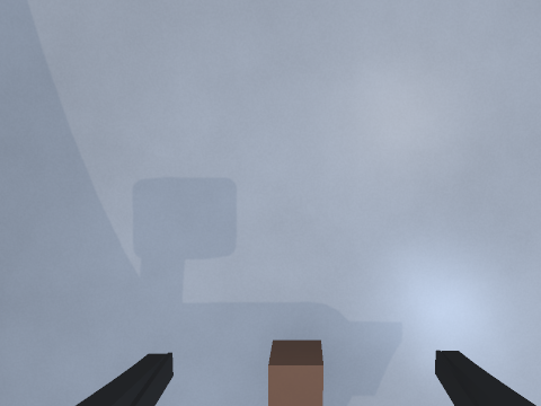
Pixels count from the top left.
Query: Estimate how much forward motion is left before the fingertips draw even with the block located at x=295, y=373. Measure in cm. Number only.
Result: 1.3
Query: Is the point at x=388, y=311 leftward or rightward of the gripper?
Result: right
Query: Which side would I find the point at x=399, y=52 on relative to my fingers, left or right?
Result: right
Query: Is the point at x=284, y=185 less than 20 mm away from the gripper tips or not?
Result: No
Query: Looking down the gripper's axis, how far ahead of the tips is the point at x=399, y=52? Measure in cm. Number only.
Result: 3.2
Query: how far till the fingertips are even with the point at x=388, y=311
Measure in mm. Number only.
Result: 31
